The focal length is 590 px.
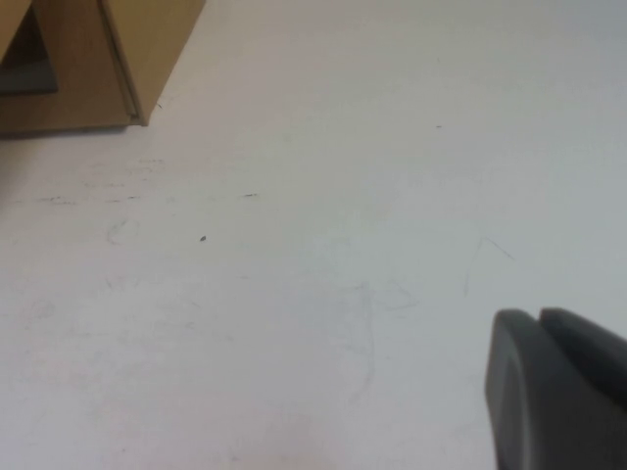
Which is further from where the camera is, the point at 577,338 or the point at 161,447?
the point at 161,447

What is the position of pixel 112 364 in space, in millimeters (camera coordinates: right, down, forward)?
(-95, 60, 292)

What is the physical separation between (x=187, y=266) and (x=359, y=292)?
100 millimetres

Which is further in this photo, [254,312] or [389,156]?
[389,156]

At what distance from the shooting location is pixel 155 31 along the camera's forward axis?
490 millimetres

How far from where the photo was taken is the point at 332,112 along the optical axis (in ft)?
1.51

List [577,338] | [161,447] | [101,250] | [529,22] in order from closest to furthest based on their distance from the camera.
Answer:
[577,338] → [161,447] → [101,250] → [529,22]

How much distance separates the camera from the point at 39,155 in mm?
445

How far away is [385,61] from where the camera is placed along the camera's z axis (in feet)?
1.71

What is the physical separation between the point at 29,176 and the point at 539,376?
1.365 feet

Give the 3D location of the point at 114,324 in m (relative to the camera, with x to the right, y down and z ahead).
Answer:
(-0.100, 0.044, 0.312)

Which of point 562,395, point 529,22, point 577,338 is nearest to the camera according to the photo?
point 562,395

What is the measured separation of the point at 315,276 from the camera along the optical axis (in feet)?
1.07

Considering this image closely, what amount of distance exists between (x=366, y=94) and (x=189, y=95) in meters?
0.15

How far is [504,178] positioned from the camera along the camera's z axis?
1.247 feet

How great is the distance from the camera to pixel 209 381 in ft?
0.92

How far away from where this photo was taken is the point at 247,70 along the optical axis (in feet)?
1.73

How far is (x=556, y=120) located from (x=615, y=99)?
5.6 centimetres

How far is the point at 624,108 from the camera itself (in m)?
0.43

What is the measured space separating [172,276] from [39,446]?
11.0 cm

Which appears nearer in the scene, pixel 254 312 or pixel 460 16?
pixel 254 312

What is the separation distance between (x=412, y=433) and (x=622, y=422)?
0.20m

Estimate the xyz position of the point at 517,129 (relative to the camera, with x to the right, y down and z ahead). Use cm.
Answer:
(15.0, -7.9, 42.2)
